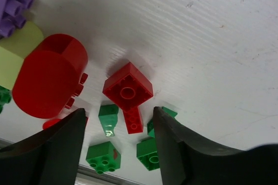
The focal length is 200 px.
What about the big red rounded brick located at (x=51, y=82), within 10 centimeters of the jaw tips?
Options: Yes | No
Yes
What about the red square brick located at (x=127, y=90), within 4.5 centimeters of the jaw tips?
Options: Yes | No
Yes
